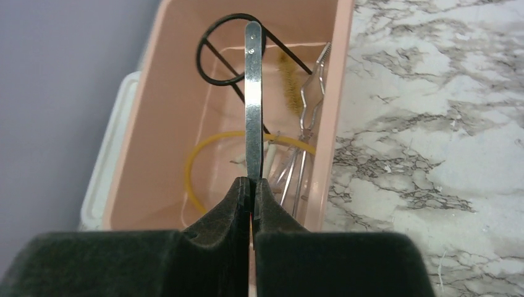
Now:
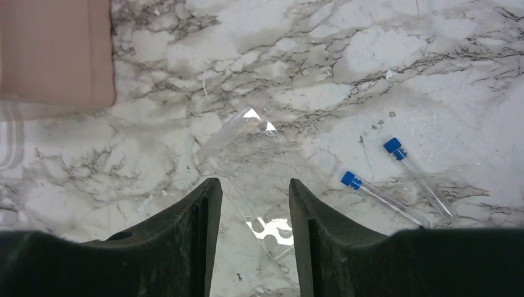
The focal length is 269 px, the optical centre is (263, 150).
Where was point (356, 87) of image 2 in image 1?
out of view
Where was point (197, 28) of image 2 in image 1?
[440, 206]
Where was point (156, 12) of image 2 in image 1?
[387, 168]
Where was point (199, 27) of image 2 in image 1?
[443, 205]
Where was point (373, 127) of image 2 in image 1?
out of view
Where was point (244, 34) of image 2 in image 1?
[507, 236]
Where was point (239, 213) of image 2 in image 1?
out of view
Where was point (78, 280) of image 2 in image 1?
on the gripper
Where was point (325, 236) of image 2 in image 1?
on the gripper
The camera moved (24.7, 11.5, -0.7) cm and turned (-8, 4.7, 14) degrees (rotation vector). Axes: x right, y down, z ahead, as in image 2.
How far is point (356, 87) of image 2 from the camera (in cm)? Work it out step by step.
Match in image 1: out of view, so can't triangulate
Depth by eye ≈ 25.5 cm
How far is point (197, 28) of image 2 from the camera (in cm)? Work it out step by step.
Match in image 1: (440, 206)
Lens distortion: small
Without the rotation = (440, 206) rotated by (8, -4.7, -14) degrees = (412, 127)
Parallax in x = 412 - 197 = 215 px
Pixels from centre = 412 - 263 = 149 px
Depth = (focal length * move right - pixels from centre * move ahead) / parallax = (269 * 24.7 - 149 * (-0.7)) / 215 = (6644.3 - (-104.3)) / 215 = 6748.6 / 215 = 31.4 cm
